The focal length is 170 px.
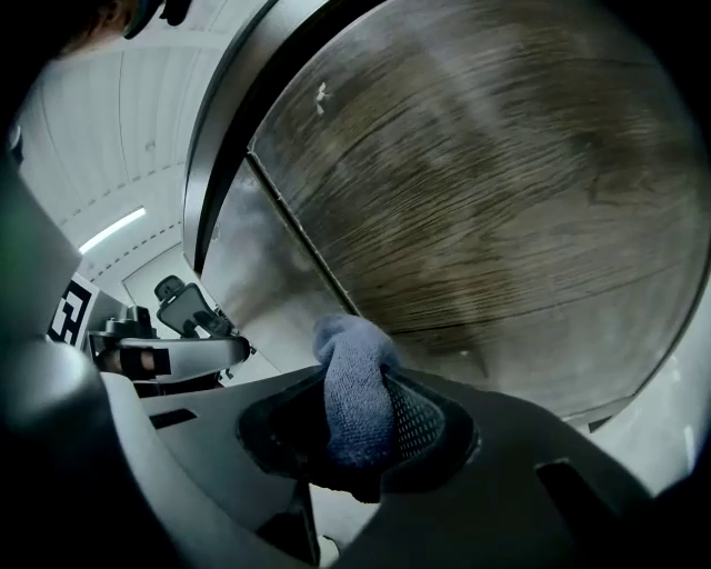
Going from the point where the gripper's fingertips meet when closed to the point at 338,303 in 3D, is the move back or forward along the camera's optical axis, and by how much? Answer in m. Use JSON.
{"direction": "forward", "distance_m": 0.040}

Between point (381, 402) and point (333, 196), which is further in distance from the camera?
point (333, 196)

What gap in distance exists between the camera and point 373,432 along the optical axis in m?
0.07

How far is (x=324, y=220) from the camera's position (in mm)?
107

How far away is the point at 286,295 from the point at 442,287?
5.99 inches

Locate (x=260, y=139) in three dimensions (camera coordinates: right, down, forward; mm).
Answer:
(-70, -105, 89)

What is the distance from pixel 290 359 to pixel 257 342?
110mm

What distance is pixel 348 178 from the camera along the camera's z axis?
3.38 inches

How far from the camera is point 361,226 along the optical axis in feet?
0.33

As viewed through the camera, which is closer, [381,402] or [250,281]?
[381,402]

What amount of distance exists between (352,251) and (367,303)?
0.04 meters

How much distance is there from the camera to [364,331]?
0.341ft

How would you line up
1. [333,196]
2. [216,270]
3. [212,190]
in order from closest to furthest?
1. [333,196]
2. [212,190]
3. [216,270]

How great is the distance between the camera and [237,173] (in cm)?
11.4

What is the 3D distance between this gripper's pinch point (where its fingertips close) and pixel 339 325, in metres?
0.03

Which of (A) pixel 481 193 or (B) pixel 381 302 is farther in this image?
(B) pixel 381 302

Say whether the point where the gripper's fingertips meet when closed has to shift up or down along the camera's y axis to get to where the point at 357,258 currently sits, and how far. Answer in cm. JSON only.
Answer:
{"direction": "up", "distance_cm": 7.1}

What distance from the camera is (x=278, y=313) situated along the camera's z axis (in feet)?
0.68

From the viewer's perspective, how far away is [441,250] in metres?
0.09

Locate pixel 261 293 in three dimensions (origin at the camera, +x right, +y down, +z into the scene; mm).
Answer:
(-122, 13, 199)

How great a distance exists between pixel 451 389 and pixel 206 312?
78.52 inches

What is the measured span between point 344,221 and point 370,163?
0.123 feet

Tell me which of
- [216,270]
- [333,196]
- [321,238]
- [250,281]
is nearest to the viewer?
[333,196]

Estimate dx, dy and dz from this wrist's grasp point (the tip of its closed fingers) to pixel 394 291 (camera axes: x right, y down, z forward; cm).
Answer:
(3.4, -4.8, 0.8)

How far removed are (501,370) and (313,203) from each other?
0.20 metres

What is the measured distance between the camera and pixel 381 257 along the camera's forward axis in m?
0.10

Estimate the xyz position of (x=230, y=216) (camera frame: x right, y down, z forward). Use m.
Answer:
(-0.133, -0.072, 0.146)
